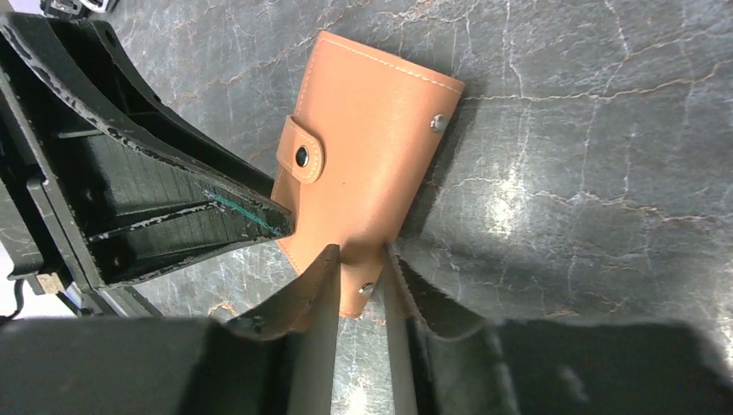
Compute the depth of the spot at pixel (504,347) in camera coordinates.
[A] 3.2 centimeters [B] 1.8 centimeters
[A] 3.2 centimeters

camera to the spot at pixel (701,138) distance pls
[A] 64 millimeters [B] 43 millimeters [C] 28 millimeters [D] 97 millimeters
[D] 97 millimeters

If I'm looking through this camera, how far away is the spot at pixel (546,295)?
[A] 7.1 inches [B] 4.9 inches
[B] 4.9 inches

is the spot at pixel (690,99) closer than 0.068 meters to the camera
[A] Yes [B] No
[B] No

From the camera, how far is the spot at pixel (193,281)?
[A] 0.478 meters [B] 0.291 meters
[B] 0.291 meters

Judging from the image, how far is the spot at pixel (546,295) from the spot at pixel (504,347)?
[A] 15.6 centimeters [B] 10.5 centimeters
[B] 10.5 centimeters

